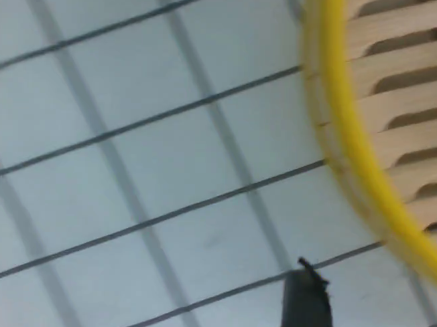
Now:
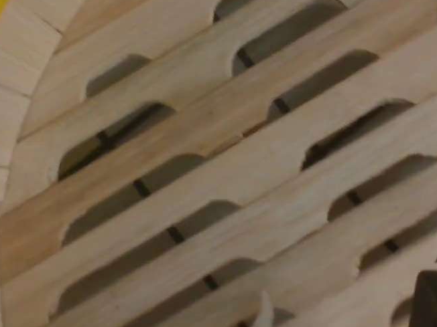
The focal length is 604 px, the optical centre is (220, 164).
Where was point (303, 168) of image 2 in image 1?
out of view
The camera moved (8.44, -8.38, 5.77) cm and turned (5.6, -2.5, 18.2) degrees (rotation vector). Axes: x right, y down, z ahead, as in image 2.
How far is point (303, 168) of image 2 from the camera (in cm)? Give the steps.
Match in image 1: out of view, so can't triangulate
Estimated depth ≈ 16.2 cm
